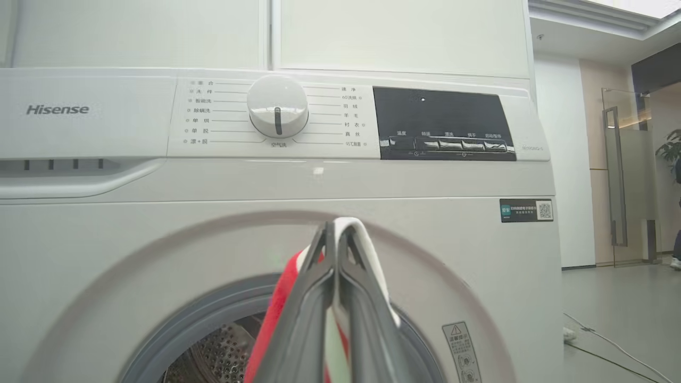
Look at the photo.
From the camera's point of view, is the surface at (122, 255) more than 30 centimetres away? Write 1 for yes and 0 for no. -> 0
